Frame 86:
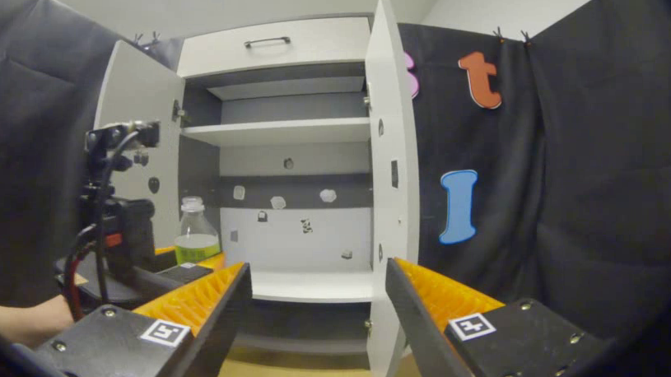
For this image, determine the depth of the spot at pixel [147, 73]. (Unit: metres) Its depth is about 0.380 m.
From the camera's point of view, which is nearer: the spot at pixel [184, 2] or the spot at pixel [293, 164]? The spot at pixel [293, 164] sits closer.
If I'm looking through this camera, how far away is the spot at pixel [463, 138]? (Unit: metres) Depth: 0.889 m.
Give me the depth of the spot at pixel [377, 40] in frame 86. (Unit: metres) Around 0.362 m.
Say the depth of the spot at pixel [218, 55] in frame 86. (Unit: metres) It's 0.532 m away.
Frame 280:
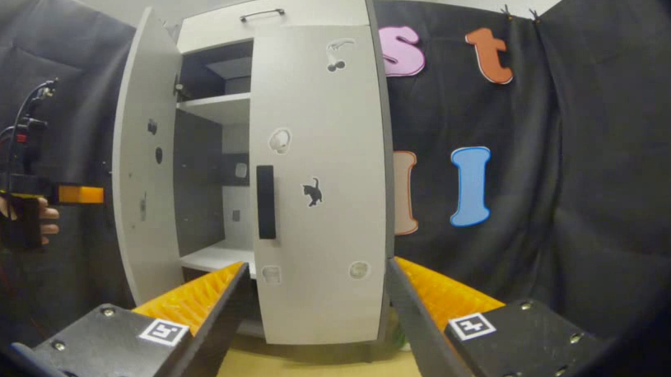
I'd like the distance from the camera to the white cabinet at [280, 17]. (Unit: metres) 0.491 m.
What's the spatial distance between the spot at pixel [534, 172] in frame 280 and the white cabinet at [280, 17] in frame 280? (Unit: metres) Best guess: 1.041 m.
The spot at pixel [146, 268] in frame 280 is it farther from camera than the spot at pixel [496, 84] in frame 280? Nope
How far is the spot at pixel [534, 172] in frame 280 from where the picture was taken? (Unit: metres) Close to 0.809 m.
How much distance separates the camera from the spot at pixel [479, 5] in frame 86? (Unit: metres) 1.176 m from the camera.
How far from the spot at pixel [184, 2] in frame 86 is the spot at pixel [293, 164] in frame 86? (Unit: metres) Just about 2.094 m.
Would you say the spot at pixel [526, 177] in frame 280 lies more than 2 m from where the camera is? Nope
